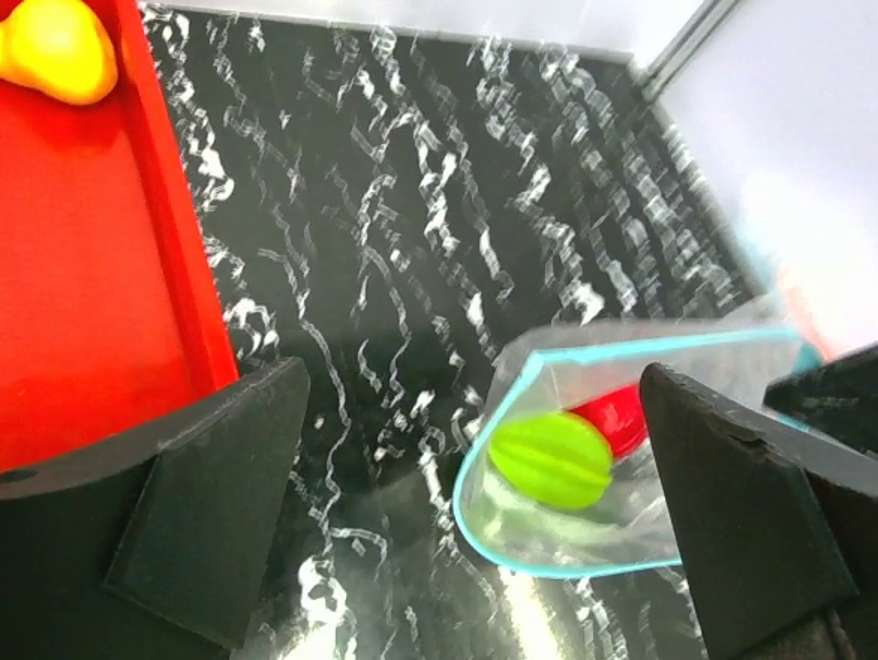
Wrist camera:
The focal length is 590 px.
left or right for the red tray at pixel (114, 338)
left

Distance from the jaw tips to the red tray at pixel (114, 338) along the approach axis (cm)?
around 14.9 centimetres

